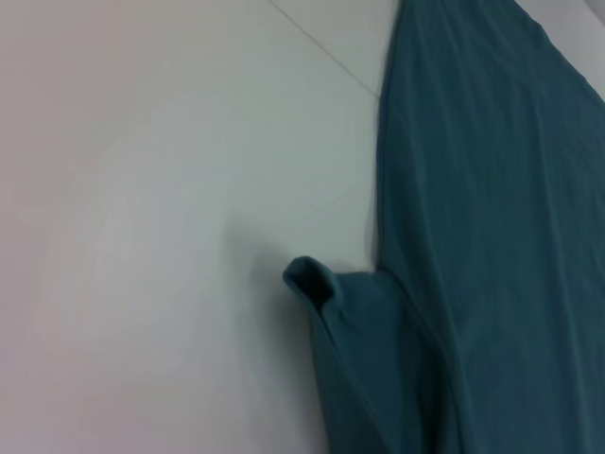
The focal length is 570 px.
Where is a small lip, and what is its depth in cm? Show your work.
Pixel: (312, 282)
Opposite edges: (292, 261), (331, 300)
Apparent size = sqrt((331 - 292)**2 + (300 - 261)**2) = 55 px
Real size ~ 2.3 cm
Depth = focal length * real size / apparent size = 570 * 2.3 / 55 = 23.8 cm
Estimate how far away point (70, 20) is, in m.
0.22
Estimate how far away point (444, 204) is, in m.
0.33
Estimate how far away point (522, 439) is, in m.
0.28
